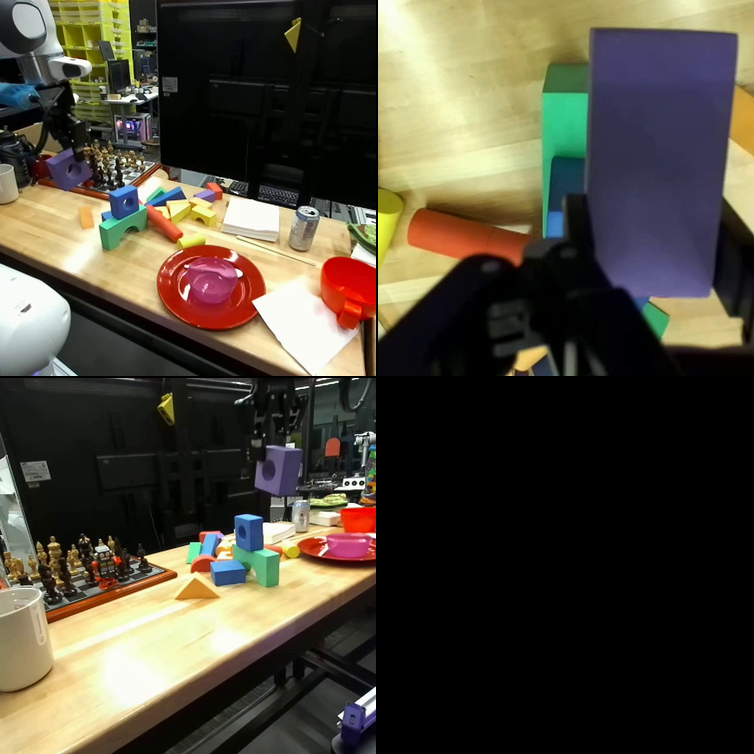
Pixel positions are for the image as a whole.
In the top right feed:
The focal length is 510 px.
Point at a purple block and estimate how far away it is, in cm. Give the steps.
Pixel: (661, 125)
Opposite edges: (656, 296), (664, 30)
Span in the image = √((664 - 656)² + (296 - 30)²) = 266 px
Real span ≈ 7.4 cm
Depth = focal length × real span / span in the image = 510 × 7.4 / 266 = 14.2 cm
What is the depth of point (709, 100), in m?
0.133
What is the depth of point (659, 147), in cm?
13.7
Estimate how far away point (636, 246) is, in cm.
14.5
